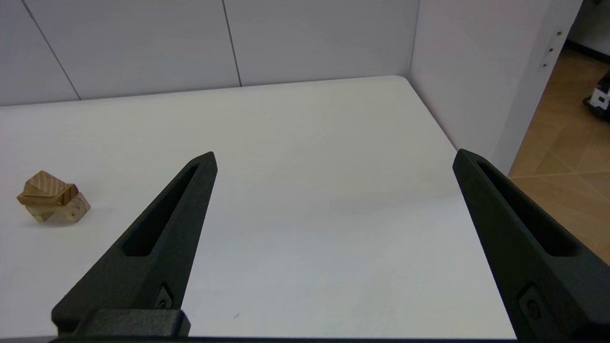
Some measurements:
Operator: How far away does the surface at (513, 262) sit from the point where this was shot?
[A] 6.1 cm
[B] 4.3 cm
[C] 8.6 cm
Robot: C
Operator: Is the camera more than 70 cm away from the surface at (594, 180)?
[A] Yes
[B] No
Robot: A
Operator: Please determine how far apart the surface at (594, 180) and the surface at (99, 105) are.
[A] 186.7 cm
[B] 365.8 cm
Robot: A
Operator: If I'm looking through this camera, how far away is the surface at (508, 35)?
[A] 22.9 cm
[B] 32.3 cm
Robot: B
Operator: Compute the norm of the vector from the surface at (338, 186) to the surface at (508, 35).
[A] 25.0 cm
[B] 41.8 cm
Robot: A
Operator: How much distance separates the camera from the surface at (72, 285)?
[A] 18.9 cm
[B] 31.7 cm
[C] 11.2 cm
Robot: B
